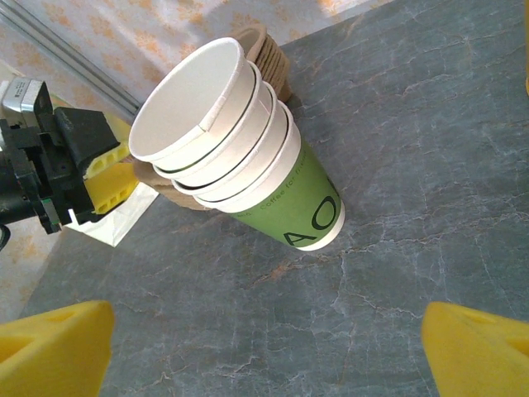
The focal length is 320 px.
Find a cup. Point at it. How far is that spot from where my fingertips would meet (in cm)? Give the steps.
Where the fingertips would meet: pixel (269, 317), depth ~ 9.3 cm
Cup: pixel (201, 99), depth ~ 19.5 cm
Ahead = object depth - fingertip depth = 19.5 - 9.3 = 10.2 cm
Right of the fingertips ~ -4.1 cm
Down from the fingertips ~ -9.3 cm
Distance = sqrt(ahead**2 + right**2 + down**2) = sqrt(10.2**2 + (-4.1)**2 + (-9.3)**2) = 14.4 cm
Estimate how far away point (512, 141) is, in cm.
22.3
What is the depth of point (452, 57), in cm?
29.0
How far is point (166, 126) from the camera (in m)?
0.201
